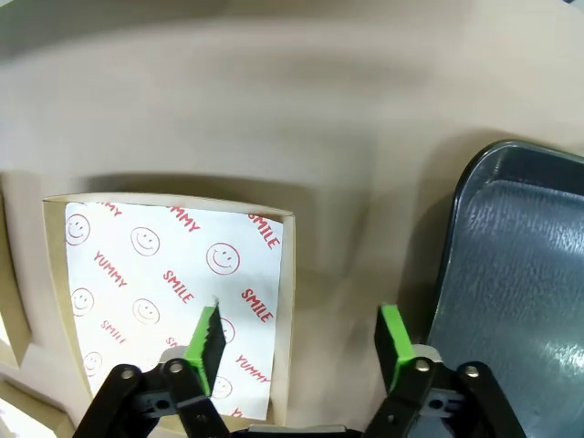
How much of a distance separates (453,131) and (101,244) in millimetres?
195

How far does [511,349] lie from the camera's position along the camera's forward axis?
16.6cm

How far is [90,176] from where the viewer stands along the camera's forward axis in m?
0.16

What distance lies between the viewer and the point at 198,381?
0.286 feet

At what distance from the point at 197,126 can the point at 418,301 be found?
143mm

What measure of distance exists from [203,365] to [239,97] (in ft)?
0.38

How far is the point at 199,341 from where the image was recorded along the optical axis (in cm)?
11.3

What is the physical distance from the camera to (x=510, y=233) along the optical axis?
0.488 ft

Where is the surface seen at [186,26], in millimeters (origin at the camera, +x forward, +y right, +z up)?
(136, -54, 98)

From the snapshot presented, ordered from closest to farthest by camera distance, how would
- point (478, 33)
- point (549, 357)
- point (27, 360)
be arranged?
1. point (478, 33)
2. point (549, 357)
3. point (27, 360)

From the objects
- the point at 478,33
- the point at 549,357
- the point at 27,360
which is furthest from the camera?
the point at 27,360

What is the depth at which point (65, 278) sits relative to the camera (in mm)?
159

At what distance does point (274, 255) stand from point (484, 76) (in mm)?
138

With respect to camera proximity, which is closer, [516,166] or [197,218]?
[516,166]

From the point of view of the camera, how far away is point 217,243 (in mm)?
163

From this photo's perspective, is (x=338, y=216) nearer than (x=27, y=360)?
Yes

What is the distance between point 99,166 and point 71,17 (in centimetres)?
9.7

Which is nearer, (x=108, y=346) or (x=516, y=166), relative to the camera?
(x=516, y=166)

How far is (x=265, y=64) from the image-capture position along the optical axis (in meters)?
0.14

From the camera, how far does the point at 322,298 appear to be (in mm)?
168

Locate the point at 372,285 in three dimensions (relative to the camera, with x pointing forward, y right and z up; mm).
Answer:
(164, 39, -30)

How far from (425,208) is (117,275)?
17.3 centimetres

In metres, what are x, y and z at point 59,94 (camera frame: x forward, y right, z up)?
(0.147, -0.138, 0.077)
